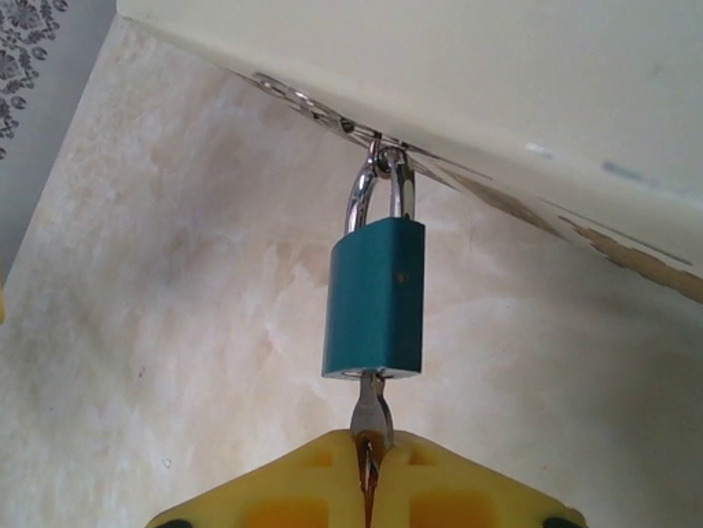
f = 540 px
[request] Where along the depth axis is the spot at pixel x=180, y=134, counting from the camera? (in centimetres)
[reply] 32.5
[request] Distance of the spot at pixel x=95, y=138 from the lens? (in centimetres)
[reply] 47.2
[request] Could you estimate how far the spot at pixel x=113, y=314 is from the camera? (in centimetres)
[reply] 31.7
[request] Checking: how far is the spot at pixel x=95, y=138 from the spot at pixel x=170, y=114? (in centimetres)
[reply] 16.4
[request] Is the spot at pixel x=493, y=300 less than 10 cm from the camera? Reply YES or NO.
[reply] NO.
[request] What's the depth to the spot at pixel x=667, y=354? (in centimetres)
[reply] 10.4
